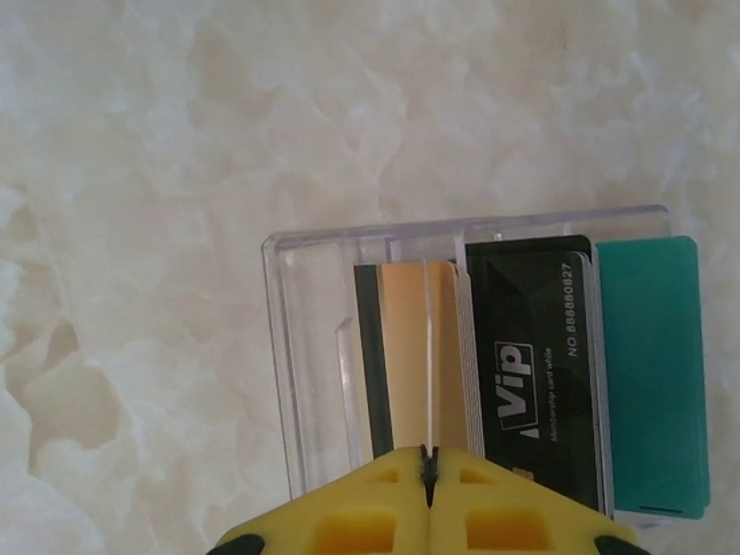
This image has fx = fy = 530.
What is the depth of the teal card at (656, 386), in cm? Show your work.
Real size ≈ 8.8 cm
Edge pixels: (646, 238), (665, 516)
Size in pixels = sqrt((665 - 646)^2 + (516 - 238)^2) = 279 px
Depth = focal length * real size / size in pixels = 530 * 8.8 / 279 = 16.7 cm
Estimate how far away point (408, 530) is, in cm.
6.5
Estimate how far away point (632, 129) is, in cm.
23.6
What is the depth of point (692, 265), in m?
0.16
